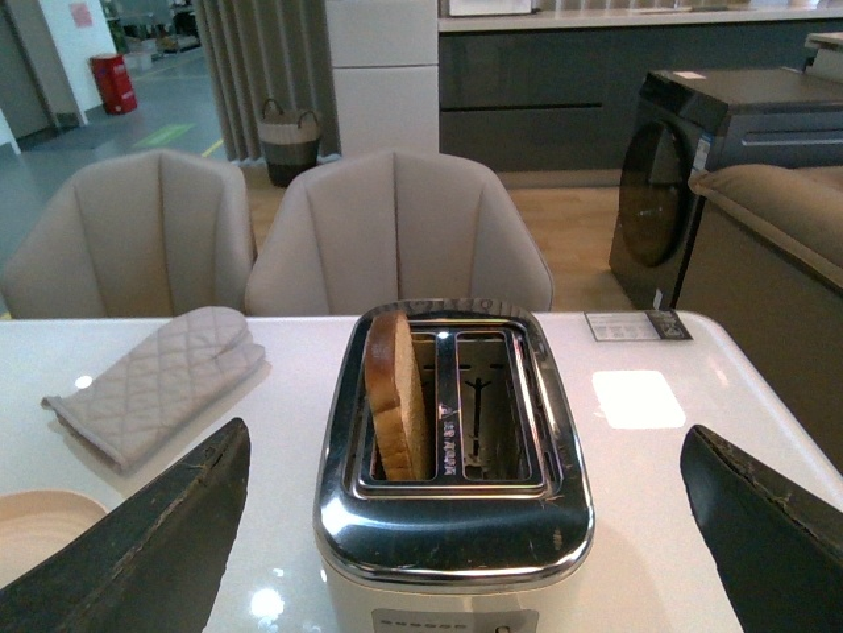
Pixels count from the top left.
Is the bread at (394, 396) positioned to the left or right of the gripper in this frame? Answer in a sentence. Relative to the end effector, the bread at (394, 396) falls on the left.
For this image, determine the depth of the bread at (394, 396). Report lengths in millimetres. No need to be exact. Answer in a sentence. The camera sees the bread at (394, 396) at a depth of 305 mm.
How far is the toaster at (456, 514) beyond where the jaws currently end, along the gripper axis? Report lengths in millimetres. No need to be exact. Answer in a sentence. Looking down the gripper's axis, the fingertips are behind the toaster at (456, 514) by 106 mm.
For alignment with the toaster at (456, 514), how much vertical motion in the tool frame does the gripper need? Report lengths in millimetres. No need to be exact. Answer in a sentence. Aligning the fingers with the toaster at (456, 514), as seen in the wrist camera, takes a vertical move of 148 mm down.
